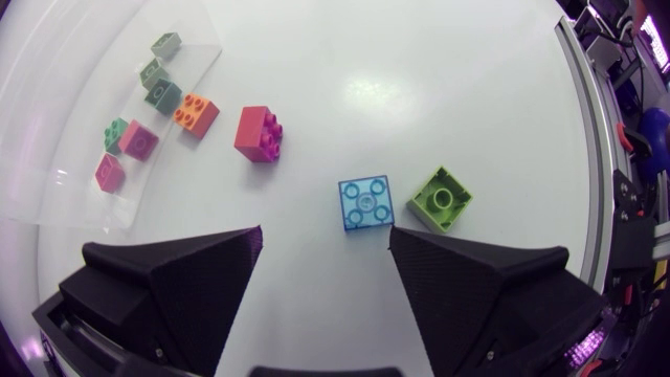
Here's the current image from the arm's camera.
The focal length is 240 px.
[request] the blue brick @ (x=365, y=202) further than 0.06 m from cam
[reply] yes
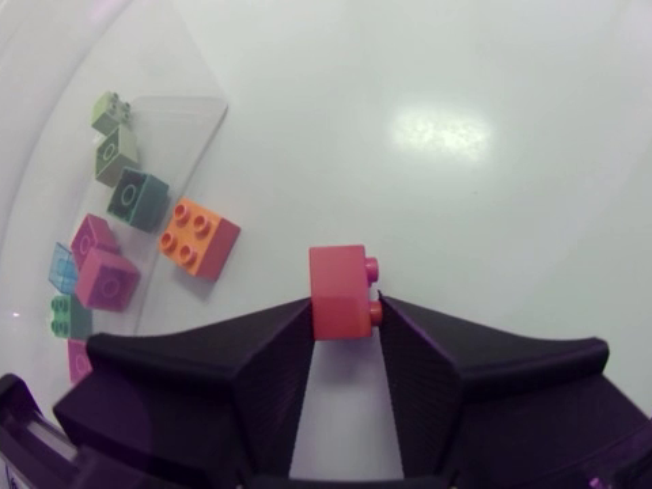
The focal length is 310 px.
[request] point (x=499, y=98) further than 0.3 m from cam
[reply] no
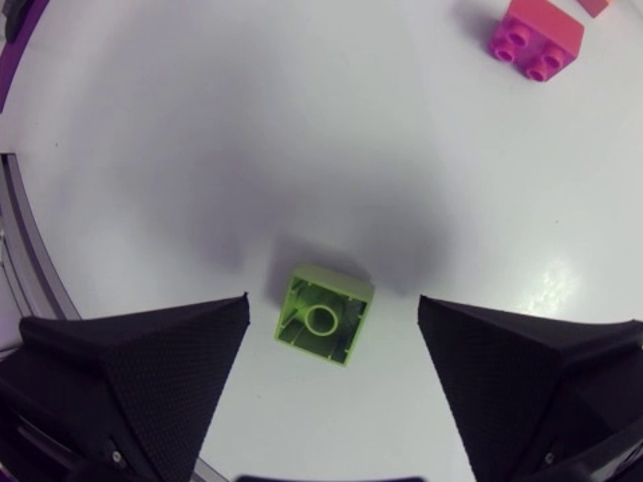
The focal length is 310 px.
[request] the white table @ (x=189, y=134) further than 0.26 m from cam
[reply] no
